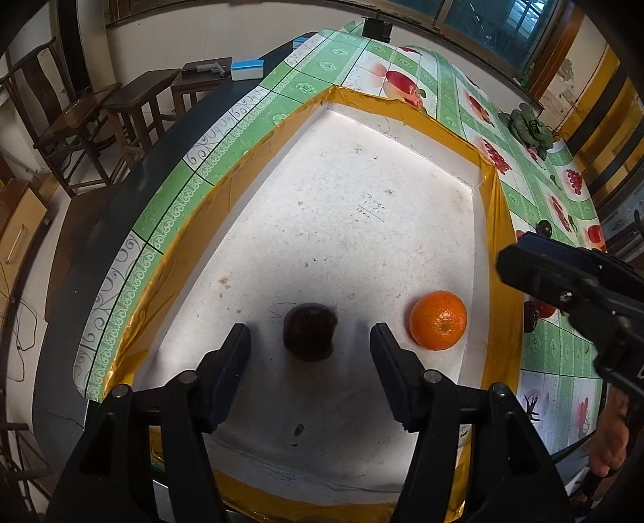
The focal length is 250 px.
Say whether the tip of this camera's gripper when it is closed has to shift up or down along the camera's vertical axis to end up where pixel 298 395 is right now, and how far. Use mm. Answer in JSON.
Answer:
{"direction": "down", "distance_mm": 34}

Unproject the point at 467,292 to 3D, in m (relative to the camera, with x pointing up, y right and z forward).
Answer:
(-0.022, 0.122, 0.164)

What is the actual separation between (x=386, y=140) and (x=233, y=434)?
26.7 cm

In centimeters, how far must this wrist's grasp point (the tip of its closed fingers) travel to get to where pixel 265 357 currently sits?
2.8

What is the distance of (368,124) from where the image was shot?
0.715 ft

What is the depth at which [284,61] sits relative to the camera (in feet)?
0.711

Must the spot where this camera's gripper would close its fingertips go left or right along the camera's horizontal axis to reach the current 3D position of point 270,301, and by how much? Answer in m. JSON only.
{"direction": "left", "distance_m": 0.022}

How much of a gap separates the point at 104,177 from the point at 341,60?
1255 mm

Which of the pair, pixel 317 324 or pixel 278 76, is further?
pixel 278 76

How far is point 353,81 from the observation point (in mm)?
241

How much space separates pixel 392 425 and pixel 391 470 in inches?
1.26

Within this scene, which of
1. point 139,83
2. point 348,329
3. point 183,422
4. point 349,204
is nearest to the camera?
point 183,422

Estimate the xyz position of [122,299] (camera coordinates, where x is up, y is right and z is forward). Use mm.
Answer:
(-19, -99, 103)

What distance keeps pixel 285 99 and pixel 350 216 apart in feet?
0.482

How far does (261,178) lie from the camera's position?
159 millimetres

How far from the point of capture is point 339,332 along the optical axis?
0.445 feet

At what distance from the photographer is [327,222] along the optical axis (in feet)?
0.538

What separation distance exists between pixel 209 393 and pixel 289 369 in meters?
0.061

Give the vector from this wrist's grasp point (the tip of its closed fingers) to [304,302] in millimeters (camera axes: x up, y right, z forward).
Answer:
(13, -3, 9)

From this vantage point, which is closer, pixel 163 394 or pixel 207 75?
pixel 163 394

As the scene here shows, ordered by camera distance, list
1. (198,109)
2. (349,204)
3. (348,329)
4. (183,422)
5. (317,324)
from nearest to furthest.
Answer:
1. (183,422)
2. (317,324)
3. (348,329)
4. (349,204)
5. (198,109)

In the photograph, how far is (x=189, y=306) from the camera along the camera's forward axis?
12.4cm

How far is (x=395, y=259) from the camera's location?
0.163 m

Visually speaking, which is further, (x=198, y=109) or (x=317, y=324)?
(x=198, y=109)

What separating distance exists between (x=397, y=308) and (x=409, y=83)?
1.095ft

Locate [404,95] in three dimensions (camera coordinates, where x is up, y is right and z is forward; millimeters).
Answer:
(229, 128, 263)

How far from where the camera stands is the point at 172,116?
3.506ft
